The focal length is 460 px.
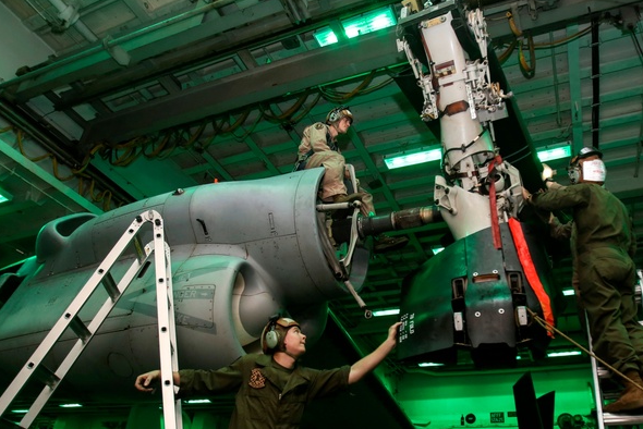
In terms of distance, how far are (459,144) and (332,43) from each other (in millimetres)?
3066

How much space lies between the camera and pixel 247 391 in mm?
3140

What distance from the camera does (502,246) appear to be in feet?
12.2

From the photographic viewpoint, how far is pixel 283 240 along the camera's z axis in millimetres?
4275

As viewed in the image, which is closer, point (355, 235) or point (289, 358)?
point (289, 358)

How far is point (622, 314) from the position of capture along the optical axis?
3.36 metres

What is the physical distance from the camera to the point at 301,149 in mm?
5446

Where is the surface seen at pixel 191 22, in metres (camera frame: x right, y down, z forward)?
(-1.61, -2.39, 6.32)

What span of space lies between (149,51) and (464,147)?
445cm

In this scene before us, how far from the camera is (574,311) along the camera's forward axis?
12.2 meters

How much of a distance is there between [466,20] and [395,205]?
15.6 ft

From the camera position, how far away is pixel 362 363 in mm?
3240

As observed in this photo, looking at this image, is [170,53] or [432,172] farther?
[432,172]

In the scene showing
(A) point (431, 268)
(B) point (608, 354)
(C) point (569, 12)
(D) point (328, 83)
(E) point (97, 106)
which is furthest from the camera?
(E) point (97, 106)

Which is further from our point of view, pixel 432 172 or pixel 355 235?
pixel 432 172

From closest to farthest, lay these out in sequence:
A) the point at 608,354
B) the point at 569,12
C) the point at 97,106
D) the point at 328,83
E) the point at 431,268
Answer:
the point at 608,354 < the point at 431,268 < the point at 569,12 < the point at 328,83 < the point at 97,106

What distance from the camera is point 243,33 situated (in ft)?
21.4

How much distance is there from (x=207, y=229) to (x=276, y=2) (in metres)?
2.94

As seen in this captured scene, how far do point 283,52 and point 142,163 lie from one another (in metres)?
3.44

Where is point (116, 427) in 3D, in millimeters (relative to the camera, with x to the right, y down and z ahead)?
(-9833, 10378, 22049)

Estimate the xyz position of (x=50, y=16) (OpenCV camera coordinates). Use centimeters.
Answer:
(-357, -258, 685)

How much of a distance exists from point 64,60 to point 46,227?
2.34 m

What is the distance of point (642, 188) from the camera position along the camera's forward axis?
750 centimetres
